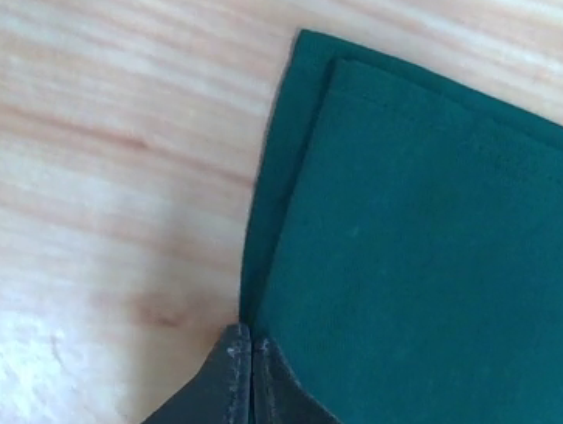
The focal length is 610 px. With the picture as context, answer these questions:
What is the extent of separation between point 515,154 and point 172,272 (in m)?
0.095

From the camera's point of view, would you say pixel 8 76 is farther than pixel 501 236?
No

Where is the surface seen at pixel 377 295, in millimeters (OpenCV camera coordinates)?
(25, 22, 157)

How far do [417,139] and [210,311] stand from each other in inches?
2.71

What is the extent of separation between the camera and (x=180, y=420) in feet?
0.280

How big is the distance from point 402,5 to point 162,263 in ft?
0.294

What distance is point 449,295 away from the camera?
16.0 centimetres

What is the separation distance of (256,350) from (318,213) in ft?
0.142

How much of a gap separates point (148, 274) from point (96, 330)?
19 mm

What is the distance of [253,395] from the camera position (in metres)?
0.101

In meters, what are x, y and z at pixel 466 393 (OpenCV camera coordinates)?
(0.050, 0.049, 0.161)

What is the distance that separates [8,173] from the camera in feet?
0.463

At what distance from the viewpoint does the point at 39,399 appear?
14.1cm

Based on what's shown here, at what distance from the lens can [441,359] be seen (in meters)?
0.160

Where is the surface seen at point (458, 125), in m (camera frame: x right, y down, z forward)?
(0.046, -0.022, 0.161)

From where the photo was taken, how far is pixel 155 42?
0.149 metres

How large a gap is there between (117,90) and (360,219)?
68 millimetres

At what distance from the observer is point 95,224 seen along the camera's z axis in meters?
0.145

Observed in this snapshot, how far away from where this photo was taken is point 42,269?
0.467 feet
